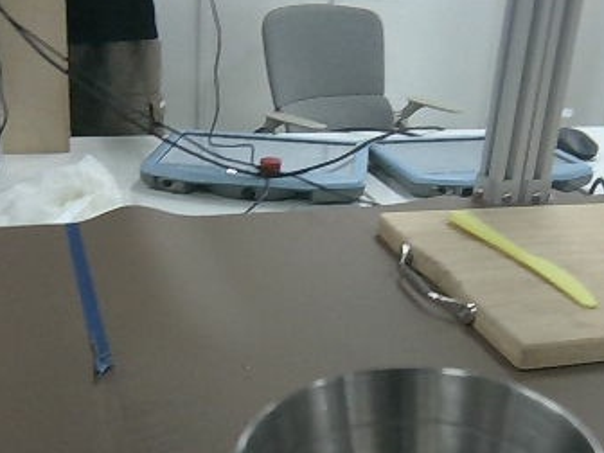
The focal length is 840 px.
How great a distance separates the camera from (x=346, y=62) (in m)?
2.348

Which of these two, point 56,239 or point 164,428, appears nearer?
point 164,428

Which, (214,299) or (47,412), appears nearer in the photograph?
(47,412)

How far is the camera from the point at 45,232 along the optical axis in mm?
656

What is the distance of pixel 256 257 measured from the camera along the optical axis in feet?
2.065

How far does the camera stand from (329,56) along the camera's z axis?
2.308 meters

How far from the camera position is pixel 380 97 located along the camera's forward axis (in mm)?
2441

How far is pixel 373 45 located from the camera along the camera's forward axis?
7.849 ft

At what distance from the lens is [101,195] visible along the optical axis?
987 mm

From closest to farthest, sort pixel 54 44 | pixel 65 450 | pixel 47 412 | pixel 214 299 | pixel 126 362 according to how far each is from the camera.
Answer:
1. pixel 65 450
2. pixel 47 412
3. pixel 126 362
4. pixel 214 299
5. pixel 54 44

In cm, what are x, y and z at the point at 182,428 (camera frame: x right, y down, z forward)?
(-5.9, 10.0, 41.3)

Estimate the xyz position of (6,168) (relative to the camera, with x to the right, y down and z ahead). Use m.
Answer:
(-0.398, -0.078, 1.153)

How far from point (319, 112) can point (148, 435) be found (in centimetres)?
192.5

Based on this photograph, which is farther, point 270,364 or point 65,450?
point 270,364

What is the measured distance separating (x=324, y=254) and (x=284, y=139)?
0.637 m

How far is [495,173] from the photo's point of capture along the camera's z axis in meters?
0.755

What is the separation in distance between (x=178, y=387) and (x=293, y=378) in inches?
2.49

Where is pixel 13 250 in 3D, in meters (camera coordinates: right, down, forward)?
(-0.209, 0.018, 0.618)

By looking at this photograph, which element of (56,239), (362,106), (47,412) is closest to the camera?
(47,412)

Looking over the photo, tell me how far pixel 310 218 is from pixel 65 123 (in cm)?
63.5

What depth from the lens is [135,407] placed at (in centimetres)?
42.9

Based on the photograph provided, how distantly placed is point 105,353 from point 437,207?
36.6cm

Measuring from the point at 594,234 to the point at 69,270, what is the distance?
0.406 metres
